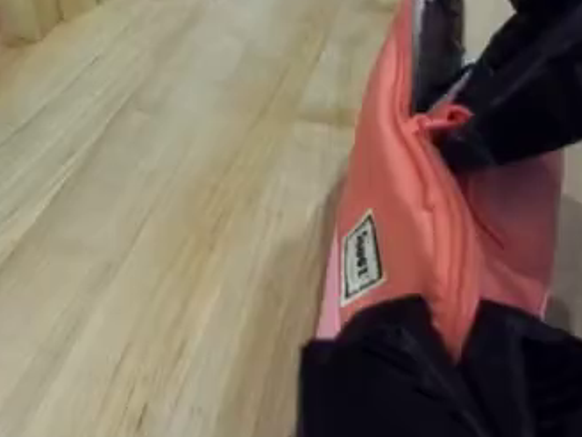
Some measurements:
Report the depth value at point 180,38. Reply in plain English.
The depth is 41.7 centimetres.
Please tell me the depth of point 197,176 as seen from the camera. Reply in plain English.
Depth: 32.5 centimetres.
How much distance lies between point 368,373 and point 180,38, point to point? Reply in plain English.
roughly 33.2 centimetres
depth from camera for point 368,373
Reply in plain English.
That's 13.1 centimetres.
How far back from the lens is point 183,400? Reply in plain English.
Its depth is about 23.6 centimetres.
Please report the distance between the lens and point 490,178. Reply in plain English.
Approximately 23.3 centimetres.
What's the camera's distance to point 281,80? Reply in plain English.
Depth: 39.6 centimetres.
Need depth of point 125,183 from the camera. Reply in plain English.
Depth: 31.6 centimetres.
